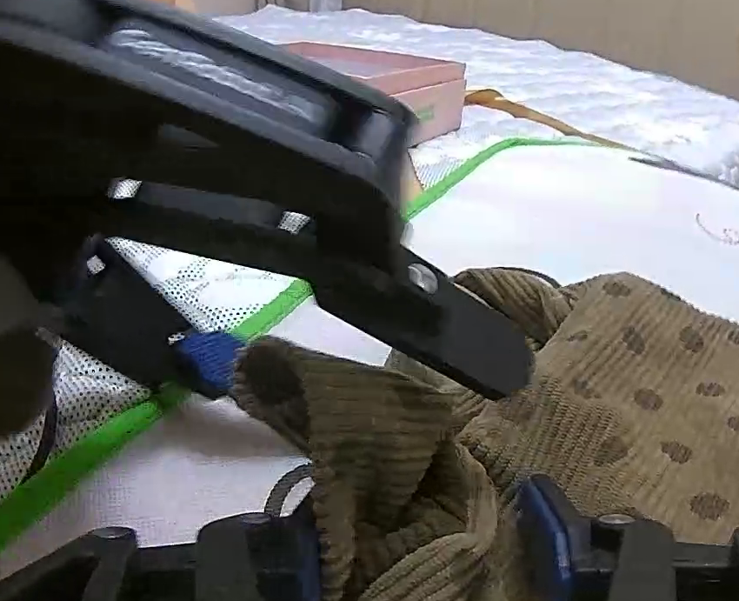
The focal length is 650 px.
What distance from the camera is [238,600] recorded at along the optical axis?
71mm

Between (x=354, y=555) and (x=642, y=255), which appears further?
(x=642, y=255)

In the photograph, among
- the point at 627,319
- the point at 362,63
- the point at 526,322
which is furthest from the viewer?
the point at 362,63

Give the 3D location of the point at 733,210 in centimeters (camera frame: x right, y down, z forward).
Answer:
(26.5, -7.0, 42.6)

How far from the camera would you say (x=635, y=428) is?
0.163 meters

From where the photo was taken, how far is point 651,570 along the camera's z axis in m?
0.073

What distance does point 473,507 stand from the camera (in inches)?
4.89

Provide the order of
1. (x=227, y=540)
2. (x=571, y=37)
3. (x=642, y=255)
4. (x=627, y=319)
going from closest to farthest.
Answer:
(x=227, y=540) → (x=627, y=319) → (x=642, y=255) → (x=571, y=37)

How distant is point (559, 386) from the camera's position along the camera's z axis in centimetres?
17.6

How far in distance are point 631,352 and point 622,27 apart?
1430mm

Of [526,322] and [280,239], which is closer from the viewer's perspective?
[280,239]

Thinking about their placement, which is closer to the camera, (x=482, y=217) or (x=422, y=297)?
(x=422, y=297)

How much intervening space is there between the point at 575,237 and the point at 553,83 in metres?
0.708

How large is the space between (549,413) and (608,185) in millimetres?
334

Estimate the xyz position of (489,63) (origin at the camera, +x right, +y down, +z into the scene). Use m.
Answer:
(0.208, -0.431, 1.112)

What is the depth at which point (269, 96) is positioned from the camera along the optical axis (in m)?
0.090

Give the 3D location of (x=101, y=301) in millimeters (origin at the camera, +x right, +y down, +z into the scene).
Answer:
(-74, -1, 169)

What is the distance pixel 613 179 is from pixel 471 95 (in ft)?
1.021

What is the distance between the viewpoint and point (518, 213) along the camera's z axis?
0.399 metres

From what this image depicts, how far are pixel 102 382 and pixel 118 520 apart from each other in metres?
0.063

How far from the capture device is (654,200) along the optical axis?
43.4 centimetres

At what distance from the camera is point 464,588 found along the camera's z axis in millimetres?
112

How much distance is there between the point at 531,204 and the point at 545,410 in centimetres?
27.0
